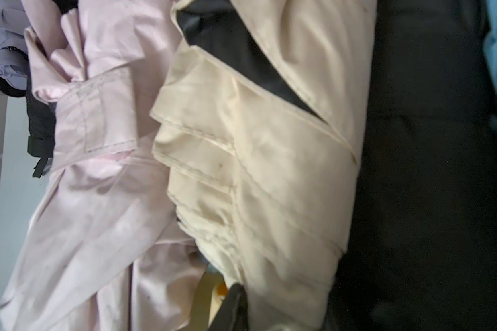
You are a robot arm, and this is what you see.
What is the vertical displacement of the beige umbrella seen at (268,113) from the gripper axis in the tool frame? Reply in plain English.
Approximately 6 cm up.
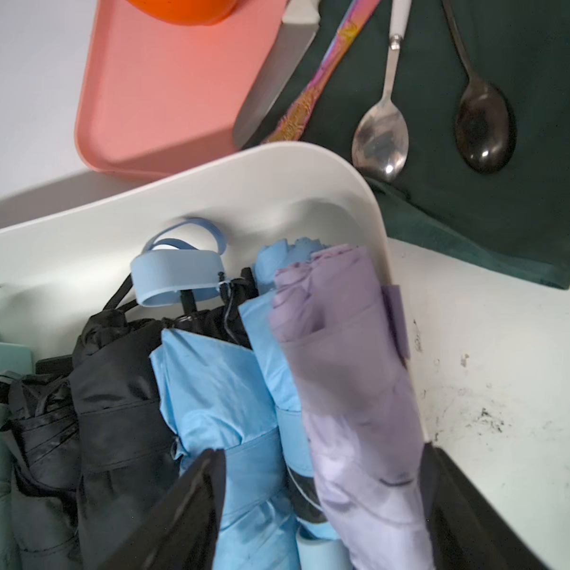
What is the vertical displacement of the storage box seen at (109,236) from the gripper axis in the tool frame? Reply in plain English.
Approximately 2 cm up.
